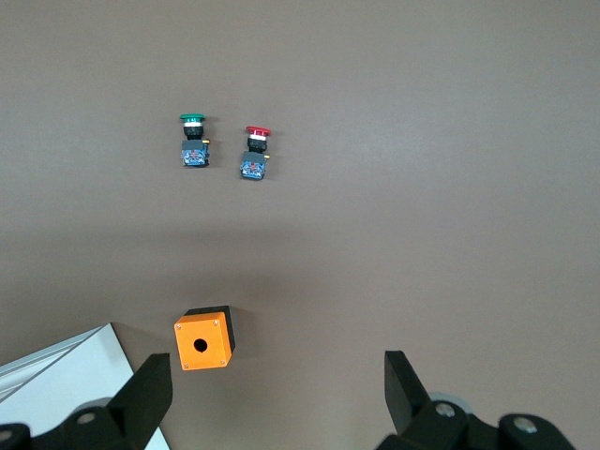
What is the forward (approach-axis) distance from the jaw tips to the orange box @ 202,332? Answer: 381 mm
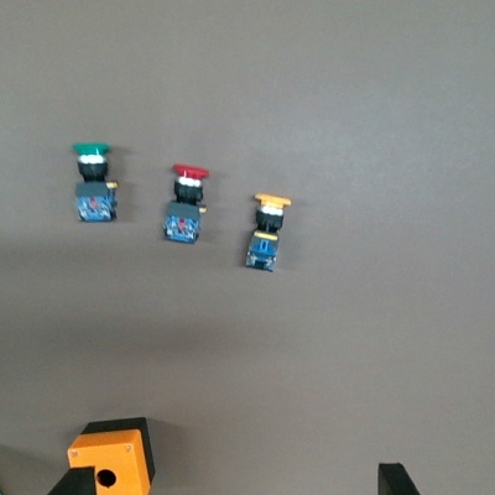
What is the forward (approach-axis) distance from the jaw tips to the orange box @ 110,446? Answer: 339 mm
